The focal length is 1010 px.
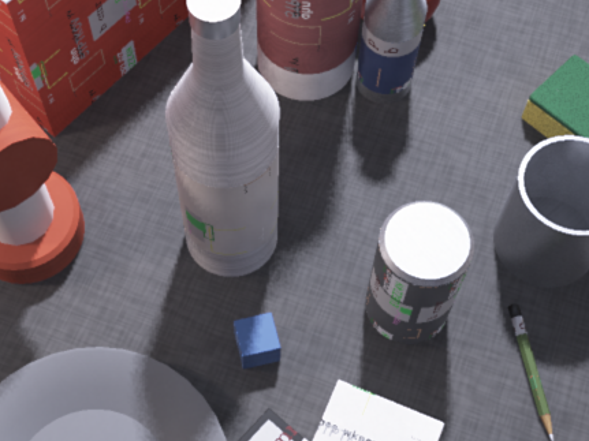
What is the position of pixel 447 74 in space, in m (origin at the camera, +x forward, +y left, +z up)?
(0.919, -0.137, 0.131)

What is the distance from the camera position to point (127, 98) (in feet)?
2.95

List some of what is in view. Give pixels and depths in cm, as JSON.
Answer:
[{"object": "mug", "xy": [569, 200], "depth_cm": 85.0}, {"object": "can", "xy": [417, 271], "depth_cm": 69.6}]

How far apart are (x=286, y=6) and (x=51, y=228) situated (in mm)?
256

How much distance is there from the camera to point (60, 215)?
0.81m

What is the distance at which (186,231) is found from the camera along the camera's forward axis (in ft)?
2.61

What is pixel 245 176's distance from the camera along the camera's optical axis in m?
0.68

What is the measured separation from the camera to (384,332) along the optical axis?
2.598ft

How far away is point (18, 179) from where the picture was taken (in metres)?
0.70

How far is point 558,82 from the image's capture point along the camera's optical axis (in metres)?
0.88

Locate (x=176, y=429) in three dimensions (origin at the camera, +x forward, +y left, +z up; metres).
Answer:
(0.755, 0.088, -0.157)

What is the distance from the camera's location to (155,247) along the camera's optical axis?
2.737ft
